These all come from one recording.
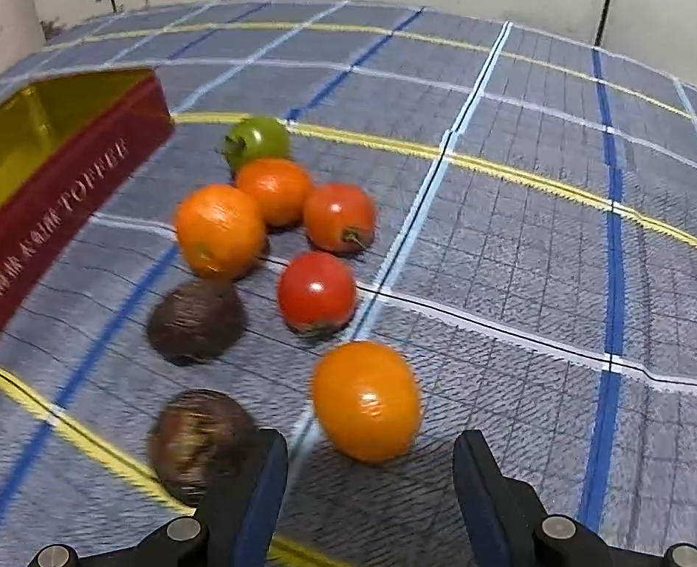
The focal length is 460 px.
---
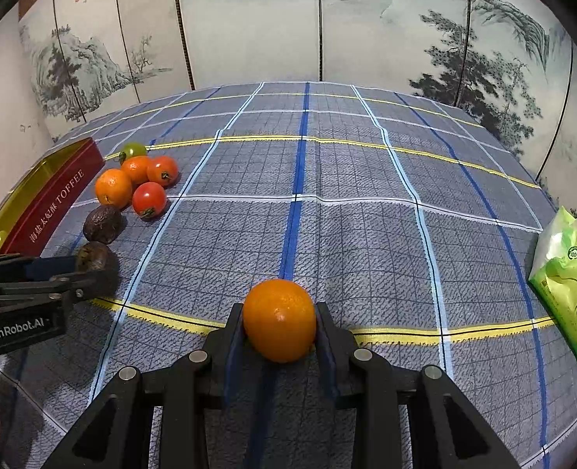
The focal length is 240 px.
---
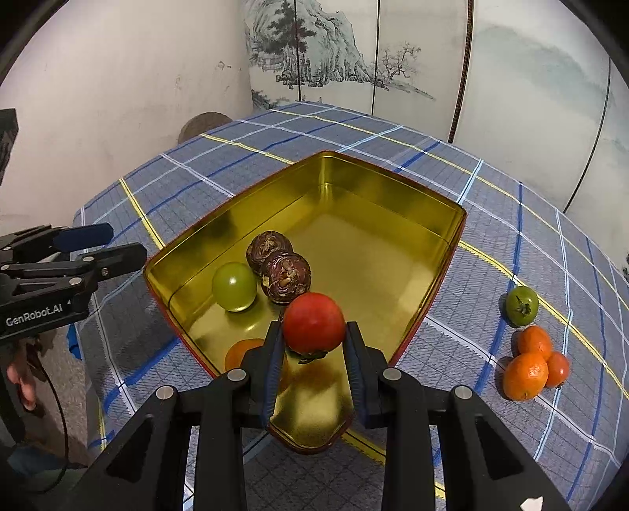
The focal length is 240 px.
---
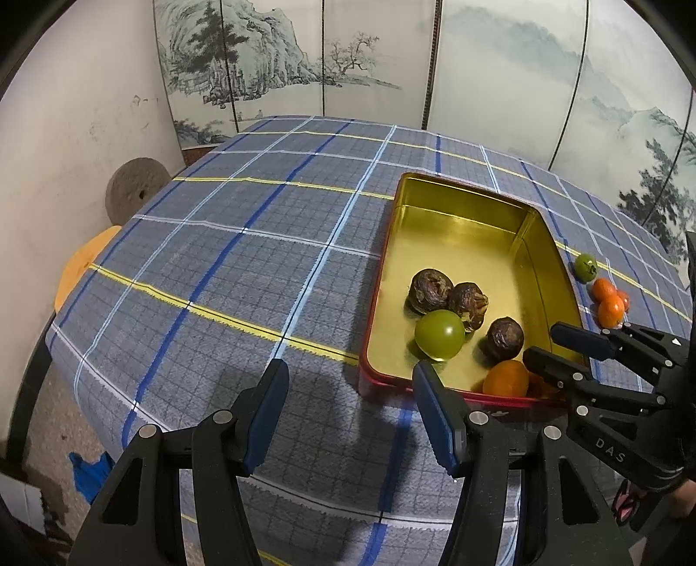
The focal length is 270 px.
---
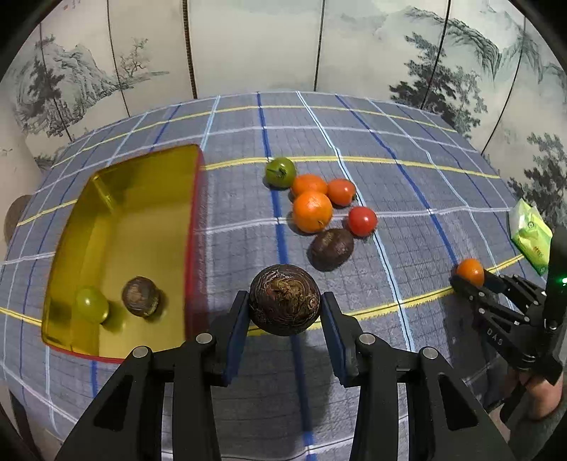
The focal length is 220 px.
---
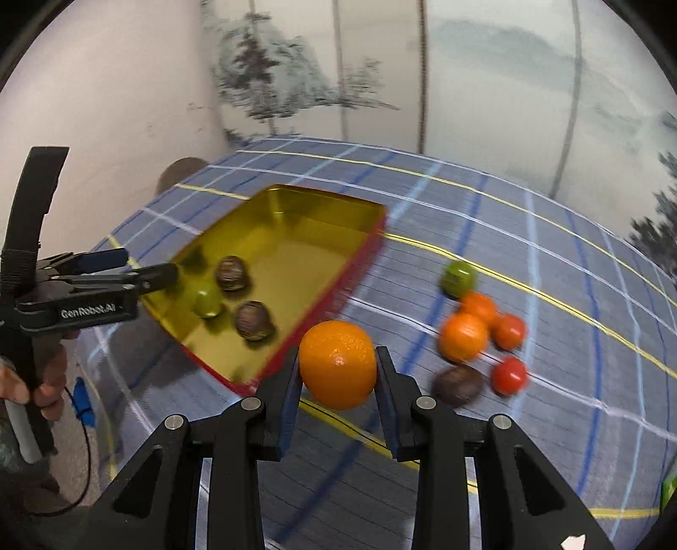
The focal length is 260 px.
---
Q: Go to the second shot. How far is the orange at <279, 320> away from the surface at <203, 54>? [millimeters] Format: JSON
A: {"value_mm": 969}
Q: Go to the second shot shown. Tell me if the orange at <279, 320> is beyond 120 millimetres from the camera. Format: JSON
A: {"value": false}
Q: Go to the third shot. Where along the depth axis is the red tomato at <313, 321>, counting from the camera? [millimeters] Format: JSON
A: {"value_mm": 104}
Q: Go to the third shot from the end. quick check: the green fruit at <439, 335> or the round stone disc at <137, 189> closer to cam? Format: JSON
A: {"value": "green fruit"}
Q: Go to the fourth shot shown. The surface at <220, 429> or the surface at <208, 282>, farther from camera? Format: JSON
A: {"value": "surface at <208, 282>"}
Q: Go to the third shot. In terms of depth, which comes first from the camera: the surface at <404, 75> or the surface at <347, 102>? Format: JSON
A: {"value": "surface at <404, 75>"}
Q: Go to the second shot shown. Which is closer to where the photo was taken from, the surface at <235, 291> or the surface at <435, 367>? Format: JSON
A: {"value": "surface at <435, 367>"}
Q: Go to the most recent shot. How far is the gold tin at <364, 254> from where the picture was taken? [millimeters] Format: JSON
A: {"value_mm": 239}
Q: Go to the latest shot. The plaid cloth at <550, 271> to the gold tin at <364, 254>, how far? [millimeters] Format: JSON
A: {"value_mm": 257}
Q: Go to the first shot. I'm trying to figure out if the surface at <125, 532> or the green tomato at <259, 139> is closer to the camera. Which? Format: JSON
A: {"value": "surface at <125, 532>"}
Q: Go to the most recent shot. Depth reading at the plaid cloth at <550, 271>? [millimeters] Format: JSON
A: {"value_mm": 256}
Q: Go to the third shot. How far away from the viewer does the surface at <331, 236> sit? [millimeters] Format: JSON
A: {"value_mm": 236}
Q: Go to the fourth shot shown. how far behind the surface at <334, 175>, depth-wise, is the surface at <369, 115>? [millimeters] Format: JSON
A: {"value_mm": 510}
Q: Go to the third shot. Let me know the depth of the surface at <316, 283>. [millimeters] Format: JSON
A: {"value_mm": 202}
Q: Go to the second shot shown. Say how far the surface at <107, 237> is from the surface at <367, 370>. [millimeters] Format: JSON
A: {"value_mm": 206}
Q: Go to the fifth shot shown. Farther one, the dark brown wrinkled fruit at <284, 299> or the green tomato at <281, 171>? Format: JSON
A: {"value": "green tomato"}
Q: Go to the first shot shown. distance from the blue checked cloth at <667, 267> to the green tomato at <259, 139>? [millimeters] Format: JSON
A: {"value_mm": 226}
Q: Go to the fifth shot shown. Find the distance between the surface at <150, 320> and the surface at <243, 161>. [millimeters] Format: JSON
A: {"value_mm": 231}
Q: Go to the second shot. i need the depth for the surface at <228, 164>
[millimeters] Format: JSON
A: {"value_mm": 233}
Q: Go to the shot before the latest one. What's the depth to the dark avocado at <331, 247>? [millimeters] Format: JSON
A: {"value_mm": 183}
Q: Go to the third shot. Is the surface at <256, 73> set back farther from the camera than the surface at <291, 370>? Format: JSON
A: {"value": true}
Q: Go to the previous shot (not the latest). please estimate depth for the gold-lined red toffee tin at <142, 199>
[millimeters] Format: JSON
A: {"value_mm": 242}
